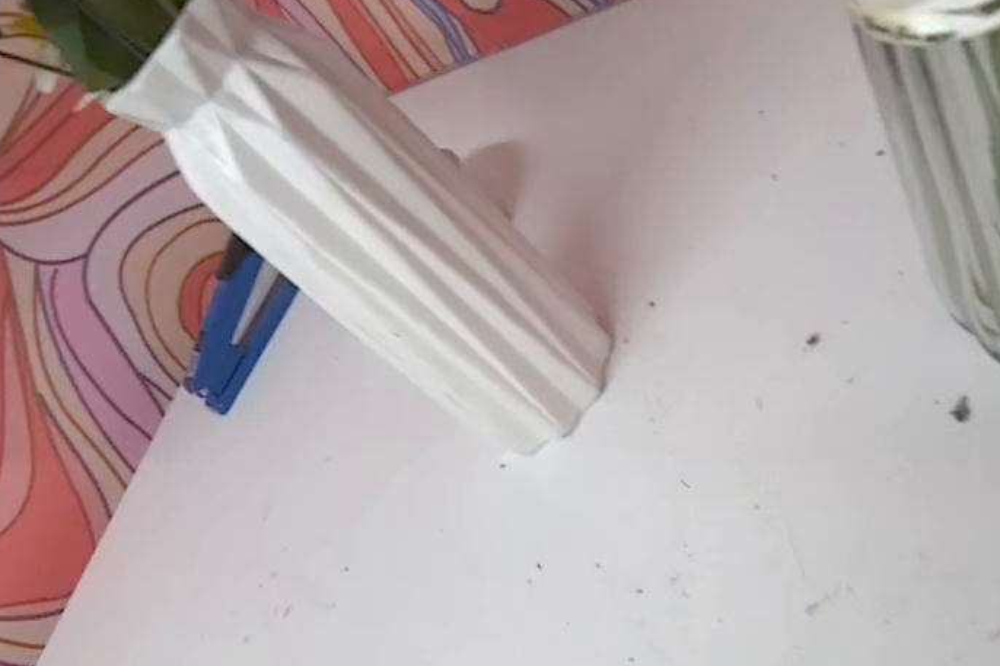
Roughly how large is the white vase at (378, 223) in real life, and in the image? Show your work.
True span ~ 23.7 cm
Endpoints: (169, 35), (584, 409)
Apparent span = sqrt((584 - 169)**2 + (409 - 35)**2) = 559 px
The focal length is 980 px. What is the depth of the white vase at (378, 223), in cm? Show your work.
Distance from the camera = focal length * true span / apparent span = 980 * 23.7 / 559 = 41.5 cm
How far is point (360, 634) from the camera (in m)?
0.504
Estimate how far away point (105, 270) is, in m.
0.855
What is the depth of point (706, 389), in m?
0.421
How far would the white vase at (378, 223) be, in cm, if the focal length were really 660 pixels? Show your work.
Distance from the camera = focal length * true span / apparent span = 660 * 23.7 / 559 = 28.0 cm
